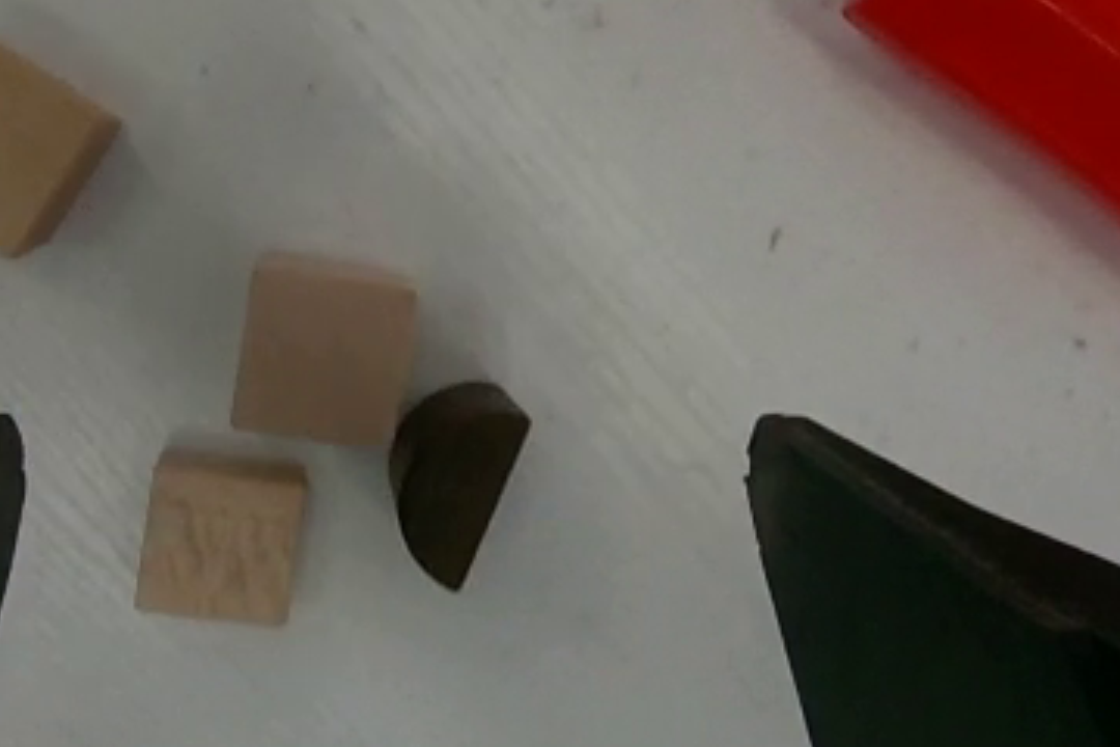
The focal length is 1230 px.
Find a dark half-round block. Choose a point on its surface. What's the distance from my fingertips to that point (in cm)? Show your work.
Where the fingertips would meet: pixel (396, 413), depth ≈ 14.9 cm
Dark half-round block: pixel (462, 480), depth ≈ 22.4 cm
Ahead = object depth - fingertip depth = 22.4 - 14.9 = 7.5 cm
Right of the fingertips ≈ 1.1 cm
Down from the fingertips ≈ 2.1 cm
Straight-line distance = sqrt(ahead^2 + right^2 + down^2) = sqrt(7.5^2 + 1.1^2 + 2.1^2) = 7.9 cm
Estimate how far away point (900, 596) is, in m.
0.105
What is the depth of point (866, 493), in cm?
11.3
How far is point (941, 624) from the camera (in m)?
0.097
